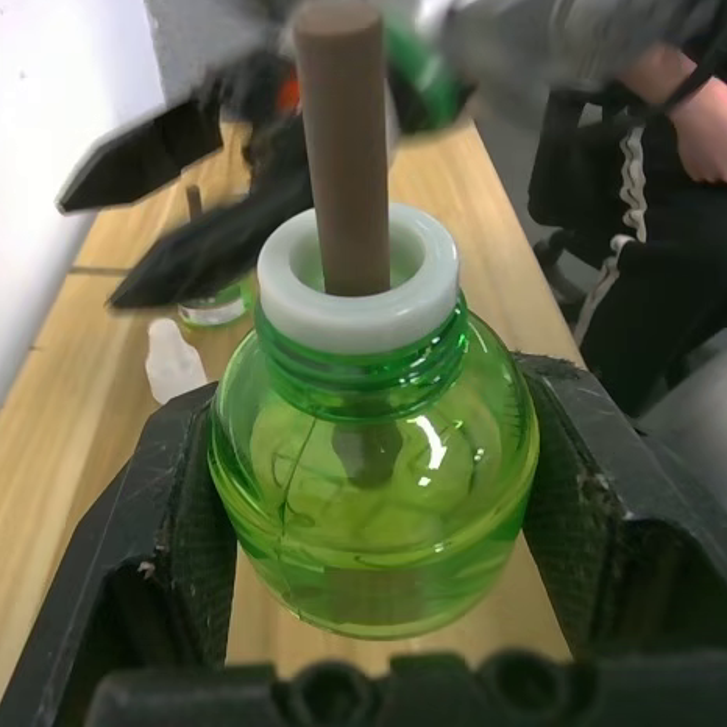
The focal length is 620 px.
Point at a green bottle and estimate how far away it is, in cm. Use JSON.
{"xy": [372, 450], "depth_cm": 7.1}
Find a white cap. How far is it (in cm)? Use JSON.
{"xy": [383, 322], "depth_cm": 6.3}
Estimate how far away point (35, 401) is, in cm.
30.0
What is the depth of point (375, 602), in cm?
7.7
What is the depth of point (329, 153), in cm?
6.2
